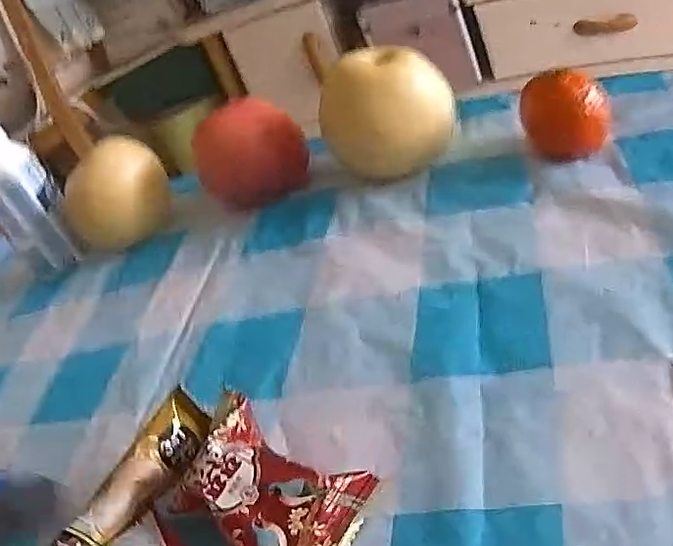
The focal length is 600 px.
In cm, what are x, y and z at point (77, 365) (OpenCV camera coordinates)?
(-15.4, 5.1, 33.3)

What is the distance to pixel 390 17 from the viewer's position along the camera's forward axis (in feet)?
4.017

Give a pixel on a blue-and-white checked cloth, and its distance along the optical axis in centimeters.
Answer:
(648,376), 19.2 centimeters

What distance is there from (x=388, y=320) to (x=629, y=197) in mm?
138

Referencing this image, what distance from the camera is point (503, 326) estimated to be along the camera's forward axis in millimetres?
237

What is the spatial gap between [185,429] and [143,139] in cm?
159.4

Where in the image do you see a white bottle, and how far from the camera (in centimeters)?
[17,190], 41.1 centimeters

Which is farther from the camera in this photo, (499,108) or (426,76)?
(499,108)

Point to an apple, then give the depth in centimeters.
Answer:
(249, 153), 37.4 centimeters

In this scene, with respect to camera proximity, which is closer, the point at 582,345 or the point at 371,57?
the point at 582,345

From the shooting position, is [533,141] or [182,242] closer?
[533,141]

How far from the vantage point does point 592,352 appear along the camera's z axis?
0.690 ft

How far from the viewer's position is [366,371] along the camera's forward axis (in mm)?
244

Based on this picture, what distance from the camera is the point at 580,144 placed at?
12.00 inches

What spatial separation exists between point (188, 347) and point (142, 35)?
4.632 ft

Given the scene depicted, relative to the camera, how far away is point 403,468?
0.200m

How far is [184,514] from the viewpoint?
0.197 meters

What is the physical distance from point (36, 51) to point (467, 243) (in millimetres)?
1318

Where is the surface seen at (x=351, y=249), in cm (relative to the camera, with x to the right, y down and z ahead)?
(0.8, -1.3, 31.9)

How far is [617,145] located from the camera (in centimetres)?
31.3

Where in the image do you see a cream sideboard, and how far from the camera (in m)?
(648, 14), 1.113 m
